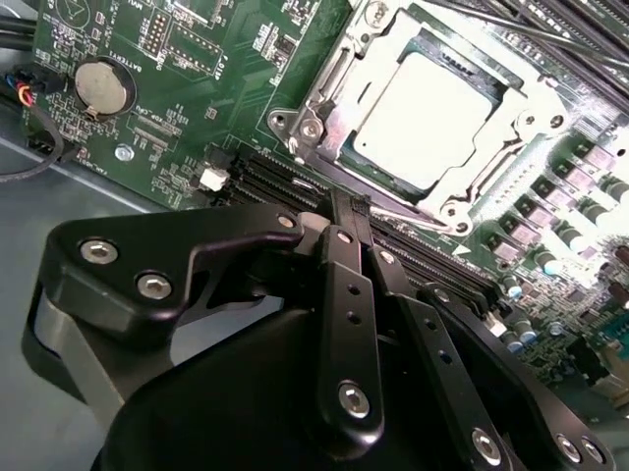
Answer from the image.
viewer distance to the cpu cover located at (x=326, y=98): 14.7 cm
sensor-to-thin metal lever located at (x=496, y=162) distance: 15.6 cm
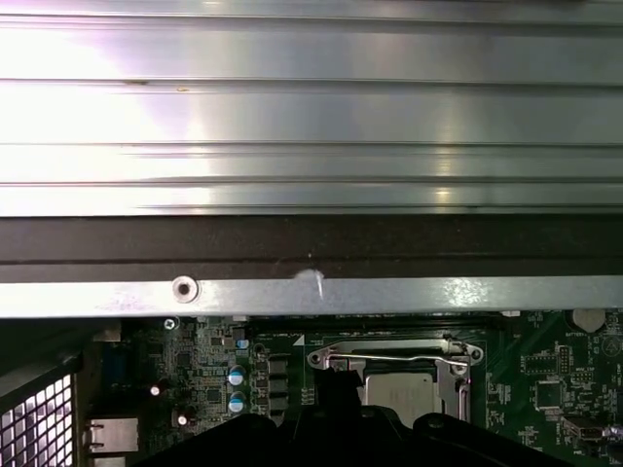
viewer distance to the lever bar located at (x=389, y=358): 21.9 cm
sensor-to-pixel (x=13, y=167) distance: 23.5 cm
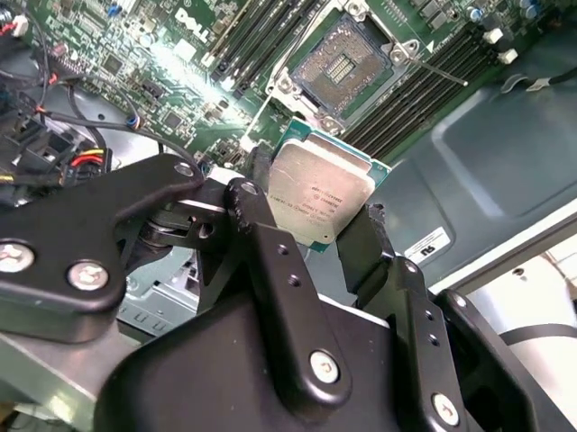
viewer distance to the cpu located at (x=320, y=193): 14.6 cm
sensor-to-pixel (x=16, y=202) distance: 24.7 cm
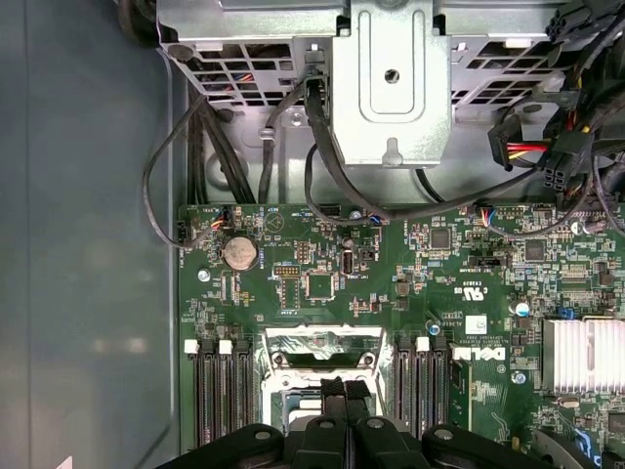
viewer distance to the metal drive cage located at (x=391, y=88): 15.6 cm
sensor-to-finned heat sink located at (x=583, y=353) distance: 22.7 cm
